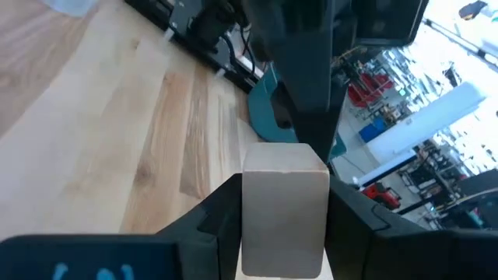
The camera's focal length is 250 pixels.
- the tan block at (284, 198) distance (gripper tips): 0.024 m
